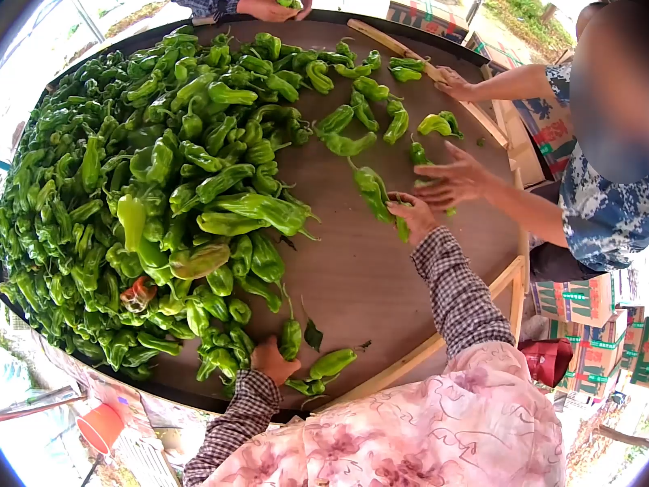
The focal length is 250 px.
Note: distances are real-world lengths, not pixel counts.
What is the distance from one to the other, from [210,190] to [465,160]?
1.637 ft

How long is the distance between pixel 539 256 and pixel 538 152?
50.4cm

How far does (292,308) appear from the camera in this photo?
485 mm

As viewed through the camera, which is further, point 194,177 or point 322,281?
point 322,281

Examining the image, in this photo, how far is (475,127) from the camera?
59.8 cm

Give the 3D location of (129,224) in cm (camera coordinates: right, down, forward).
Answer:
(-32.2, -3.5, 31.9)

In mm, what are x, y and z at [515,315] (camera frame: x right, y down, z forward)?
(519, 190, 510)

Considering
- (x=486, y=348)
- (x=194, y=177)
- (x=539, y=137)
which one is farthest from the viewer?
(x=539, y=137)

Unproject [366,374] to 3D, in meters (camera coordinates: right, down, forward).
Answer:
(0.092, 0.288, 0.490)

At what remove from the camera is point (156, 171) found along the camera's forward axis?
35.3cm

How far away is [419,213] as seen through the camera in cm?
42.9

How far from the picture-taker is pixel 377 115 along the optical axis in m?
0.578

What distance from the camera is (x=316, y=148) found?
0.546 metres

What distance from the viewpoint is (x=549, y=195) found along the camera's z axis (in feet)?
2.209

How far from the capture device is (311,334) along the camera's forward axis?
489 millimetres

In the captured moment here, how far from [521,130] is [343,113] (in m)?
0.942

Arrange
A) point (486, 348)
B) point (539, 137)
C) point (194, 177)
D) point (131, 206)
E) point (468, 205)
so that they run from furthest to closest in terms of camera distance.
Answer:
1. point (539, 137)
2. point (468, 205)
3. point (194, 177)
4. point (131, 206)
5. point (486, 348)

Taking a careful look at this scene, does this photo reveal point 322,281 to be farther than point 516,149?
No

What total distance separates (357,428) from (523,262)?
616mm

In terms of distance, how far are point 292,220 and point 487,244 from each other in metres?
0.489

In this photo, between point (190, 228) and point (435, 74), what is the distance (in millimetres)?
776

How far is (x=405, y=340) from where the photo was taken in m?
0.507
